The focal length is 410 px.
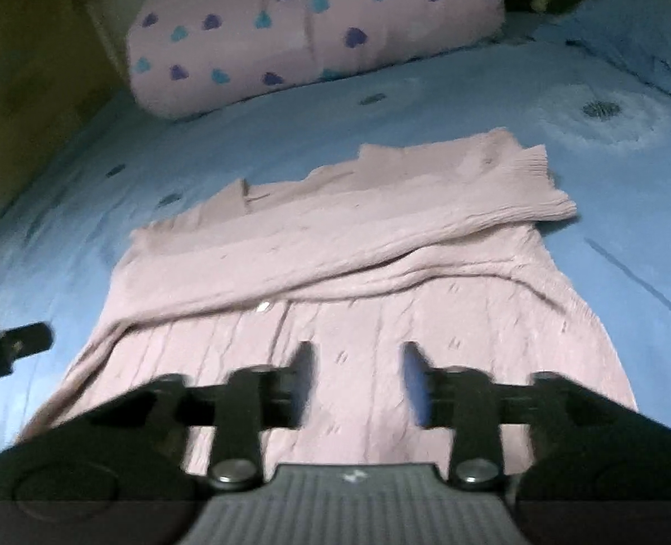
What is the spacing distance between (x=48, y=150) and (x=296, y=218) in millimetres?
1232

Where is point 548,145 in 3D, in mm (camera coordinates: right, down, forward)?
(214, -127, 366)

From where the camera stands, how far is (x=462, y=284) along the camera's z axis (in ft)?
0.878

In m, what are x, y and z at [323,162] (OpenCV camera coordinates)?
(-0.015, -0.134, 0.491)

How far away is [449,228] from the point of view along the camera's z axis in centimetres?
27.9

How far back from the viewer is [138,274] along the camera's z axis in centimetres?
36.7

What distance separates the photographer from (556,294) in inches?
8.71

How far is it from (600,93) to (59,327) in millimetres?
727

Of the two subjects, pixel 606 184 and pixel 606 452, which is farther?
pixel 606 184

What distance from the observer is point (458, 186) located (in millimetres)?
325

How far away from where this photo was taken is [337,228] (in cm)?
32.6

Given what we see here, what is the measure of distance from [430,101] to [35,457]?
0.594m

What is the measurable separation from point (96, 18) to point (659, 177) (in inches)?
71.30

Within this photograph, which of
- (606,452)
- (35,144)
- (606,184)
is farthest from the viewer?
(35,144)

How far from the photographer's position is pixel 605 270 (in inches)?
9.17

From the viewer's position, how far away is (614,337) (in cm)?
19.6

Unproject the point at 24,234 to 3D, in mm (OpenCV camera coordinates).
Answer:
(-707, -74, 743)

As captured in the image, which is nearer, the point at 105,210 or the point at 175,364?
the point at 175,364

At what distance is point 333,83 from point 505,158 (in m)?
0.521

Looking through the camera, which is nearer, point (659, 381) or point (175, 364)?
point (659, 381)

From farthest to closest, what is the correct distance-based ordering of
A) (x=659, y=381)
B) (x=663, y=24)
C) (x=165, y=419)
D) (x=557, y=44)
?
(x=557, y=44)
(x=663, y=24)
(x=659, y=381)
(x=165, y=419)

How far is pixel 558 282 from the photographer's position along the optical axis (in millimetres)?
224

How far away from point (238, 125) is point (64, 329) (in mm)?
501
